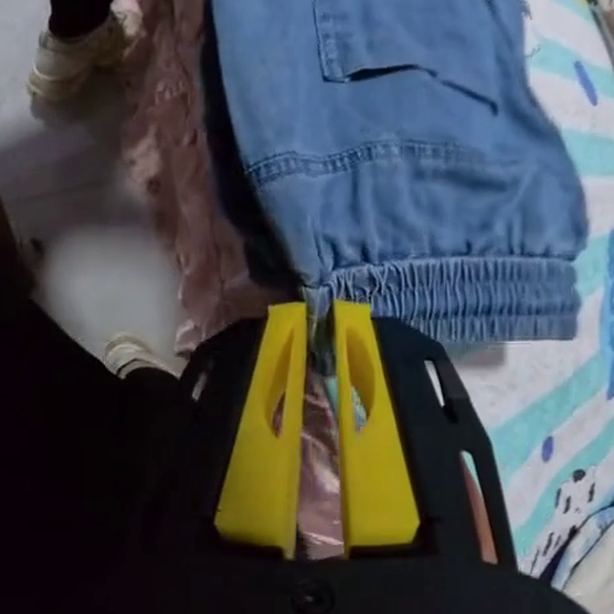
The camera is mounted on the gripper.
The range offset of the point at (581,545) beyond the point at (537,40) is five centimetres.
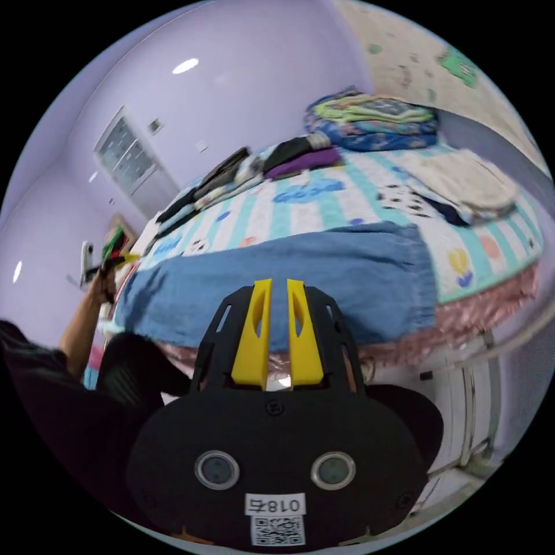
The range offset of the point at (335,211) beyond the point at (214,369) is twenty-nine centimetres.
